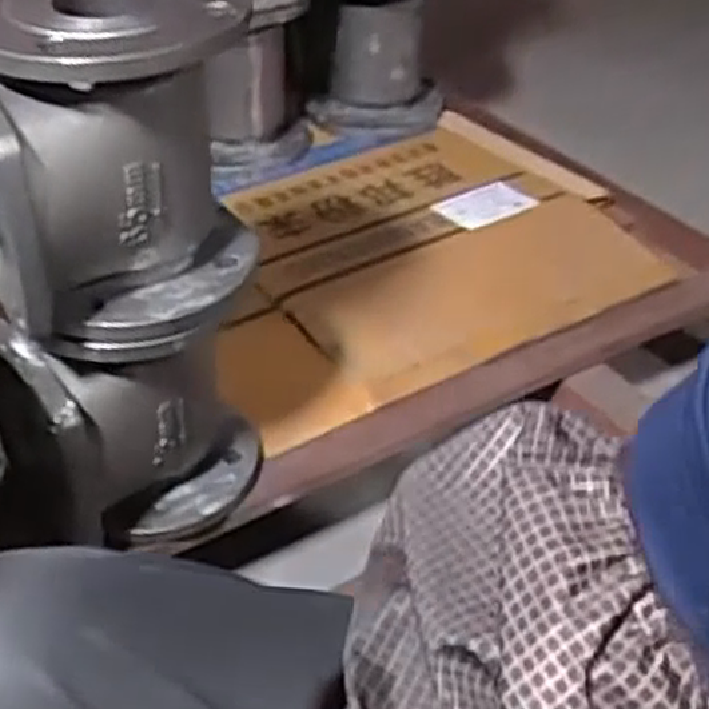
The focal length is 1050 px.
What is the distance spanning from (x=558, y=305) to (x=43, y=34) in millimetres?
635

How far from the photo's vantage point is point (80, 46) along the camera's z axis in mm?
576

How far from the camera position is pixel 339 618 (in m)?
0.361

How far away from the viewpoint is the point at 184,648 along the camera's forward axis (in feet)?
1.065

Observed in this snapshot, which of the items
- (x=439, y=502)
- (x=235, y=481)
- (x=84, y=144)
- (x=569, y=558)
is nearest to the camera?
(x=569, y=558)

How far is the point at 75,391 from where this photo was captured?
72.9 cm

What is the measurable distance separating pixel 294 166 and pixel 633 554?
3.669ft

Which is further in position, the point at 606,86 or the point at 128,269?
the point at 606,86

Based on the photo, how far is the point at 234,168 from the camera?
1290mm

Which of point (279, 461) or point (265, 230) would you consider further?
point (265, 230)

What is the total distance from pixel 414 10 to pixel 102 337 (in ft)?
2.688

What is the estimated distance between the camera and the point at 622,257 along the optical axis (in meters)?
1.159

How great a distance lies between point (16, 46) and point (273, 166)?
0.728m

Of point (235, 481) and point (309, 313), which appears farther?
point (309, 313)

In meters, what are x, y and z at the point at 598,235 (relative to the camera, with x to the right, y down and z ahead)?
(0.262, -0.129, 1.172)

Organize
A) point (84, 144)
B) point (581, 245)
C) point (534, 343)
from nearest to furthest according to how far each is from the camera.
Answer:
point (84, 144) < point (534, 343) < point (581, 245)

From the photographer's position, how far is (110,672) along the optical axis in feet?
1.007

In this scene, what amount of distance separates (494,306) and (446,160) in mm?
294

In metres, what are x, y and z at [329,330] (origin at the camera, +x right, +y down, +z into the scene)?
(-0.025, -0.023, 1.013)

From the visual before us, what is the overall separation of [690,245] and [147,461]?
2.246 feet

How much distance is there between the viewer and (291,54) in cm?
145.7

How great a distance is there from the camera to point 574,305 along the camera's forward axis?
107.4 centimetres

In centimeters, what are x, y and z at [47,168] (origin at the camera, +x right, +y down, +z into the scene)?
(-18.3, -11.1, 61.0)
